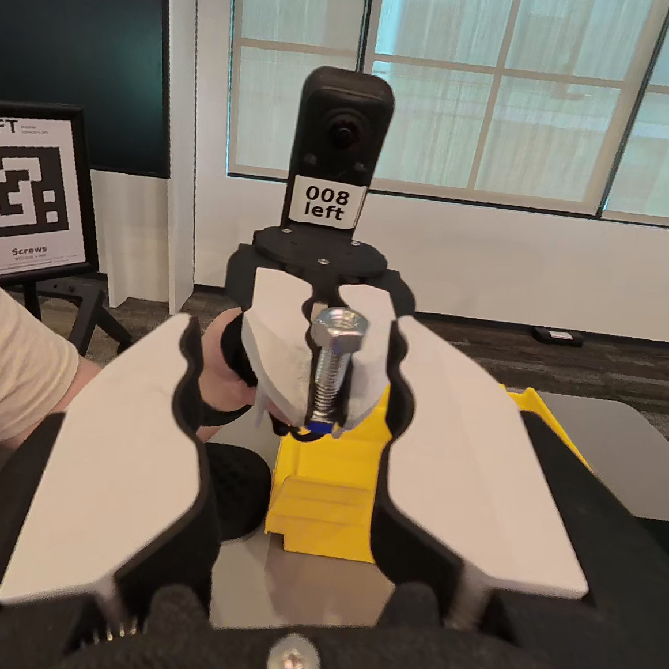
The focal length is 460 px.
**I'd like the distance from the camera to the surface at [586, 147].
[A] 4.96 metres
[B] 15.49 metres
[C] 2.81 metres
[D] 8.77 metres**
[C]

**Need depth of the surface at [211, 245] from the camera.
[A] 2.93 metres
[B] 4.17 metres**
[A]

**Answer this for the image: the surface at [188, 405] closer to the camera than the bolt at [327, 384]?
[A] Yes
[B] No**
[A]

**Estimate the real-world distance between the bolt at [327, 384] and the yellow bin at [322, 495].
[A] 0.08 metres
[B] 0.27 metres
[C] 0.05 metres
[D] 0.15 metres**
[B]

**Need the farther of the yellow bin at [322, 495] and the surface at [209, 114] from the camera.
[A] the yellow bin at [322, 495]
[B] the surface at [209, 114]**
[B]

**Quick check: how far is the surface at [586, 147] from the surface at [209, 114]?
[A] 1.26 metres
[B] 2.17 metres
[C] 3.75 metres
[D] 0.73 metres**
[B]

